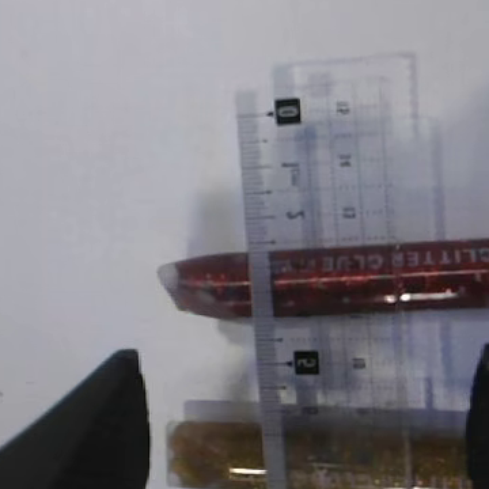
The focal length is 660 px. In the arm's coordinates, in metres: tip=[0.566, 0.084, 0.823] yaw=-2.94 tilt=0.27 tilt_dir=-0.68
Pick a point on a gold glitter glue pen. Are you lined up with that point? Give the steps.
Gold glitter glue pen: pixel (390, 463)
Where the gripper would land: (318, 330)
Gap right in the image ≈ 0.016 m
Gap up in the image ≈ -0.028 m
Image right, in the arm's axes = (cos(yaw), sin(yaw)) = (cos(-2.94), sin(-2.94)) = (-0.980, -0.200)
Image up, in the arm's axes = (-sin(yaw), cos(yaw)) = (0.200, -0.980)
Move = gap right · image right + gap up · image up = 0.016 · (-0.980, -0.200) + (-0.028) · (0.200, -0.980) = (-0.021, 0.024) m
Goal = tip + move = (0.566, 0.084) + (-0.021, 0.024) = (0.545, 0.108) m
Distance to move = √((-0.021)² + 0.024²) = 0.032 m
Lined up (within 0.02 m)? 0.032 ≥ 0.02, so no
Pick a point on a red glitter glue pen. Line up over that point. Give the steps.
Red glitter glue pen: pixel (446, 272)
Where the gripper would land: (318, 330)
Gap right in the image ≈ 0.026 m
Gap up in the image ≈ 0.013 m
Image right, in the arm's axes = (cos(yaw), sin(yaw)) = (cos(-2.94), sin(-2.94)) = (-0.980, -0.200)
Image up, in the arm's axes = (-sin(yaw), cos(yaw)) = (0.200, -0.980)
Move = gap right · image right + gap up · image up = 0.026 · (-0.980, -0.200) + 0.013 · (0.200, -0.980) = (-0.023, -0.018) m
Goal = tip + move = (0.566, 0.084) + (-0.023, -0.018) = (0.543, 0.066) m
Distance to move = √((-0.023)² + (-0.018)²) = 0.029 m
Lined up before the move (within 0.02 m)? 0.029 ≥ 0.02, so no
